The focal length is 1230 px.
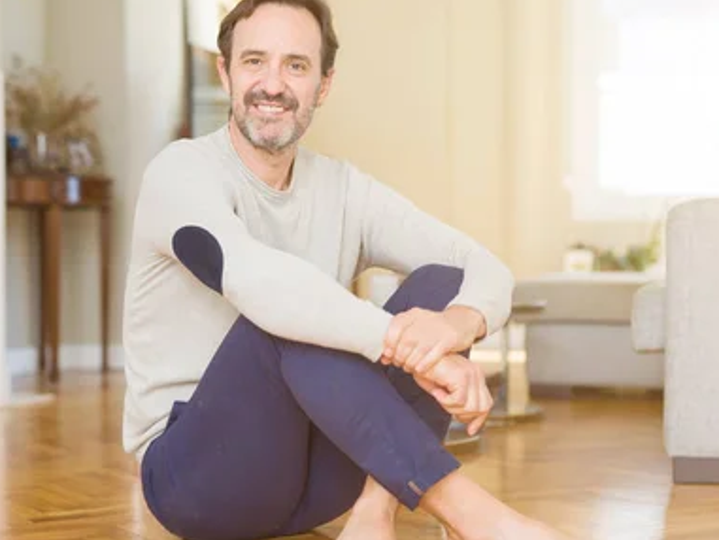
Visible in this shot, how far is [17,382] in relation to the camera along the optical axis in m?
5.30

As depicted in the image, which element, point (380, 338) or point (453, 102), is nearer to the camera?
point (380, 338)

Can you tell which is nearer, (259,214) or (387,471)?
(387,471)

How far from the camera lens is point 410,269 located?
212 centimetres

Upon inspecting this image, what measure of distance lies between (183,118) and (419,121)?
1.71m

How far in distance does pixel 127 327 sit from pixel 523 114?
18.1 ft

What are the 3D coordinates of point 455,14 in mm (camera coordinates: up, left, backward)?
(1544, -581, -7499)

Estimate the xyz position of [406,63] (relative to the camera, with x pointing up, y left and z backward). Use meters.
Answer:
(1.27, -0.29, -7.59)

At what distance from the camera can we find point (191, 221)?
1786 millimetres

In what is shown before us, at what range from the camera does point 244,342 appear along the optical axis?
5.76ft

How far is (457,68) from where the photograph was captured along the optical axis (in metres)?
7.49

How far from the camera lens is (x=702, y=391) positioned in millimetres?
2745

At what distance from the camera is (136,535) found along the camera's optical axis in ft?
7.14

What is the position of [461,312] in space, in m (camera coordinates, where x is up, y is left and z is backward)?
(-0.06, -0.15, -1.81)

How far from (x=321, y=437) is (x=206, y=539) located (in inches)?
11.8

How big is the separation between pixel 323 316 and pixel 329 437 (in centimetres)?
18

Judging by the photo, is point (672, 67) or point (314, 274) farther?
point (672, 67)

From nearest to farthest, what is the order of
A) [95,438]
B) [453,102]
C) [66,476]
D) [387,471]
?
[387,471] → [66,476] → [95,438] → [453,102]

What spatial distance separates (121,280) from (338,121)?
2.15 m

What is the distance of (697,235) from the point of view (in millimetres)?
2741

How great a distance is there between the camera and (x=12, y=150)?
5.45m

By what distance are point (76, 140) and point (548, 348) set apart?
2.40m

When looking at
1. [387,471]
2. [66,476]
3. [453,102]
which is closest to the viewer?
[387,471]
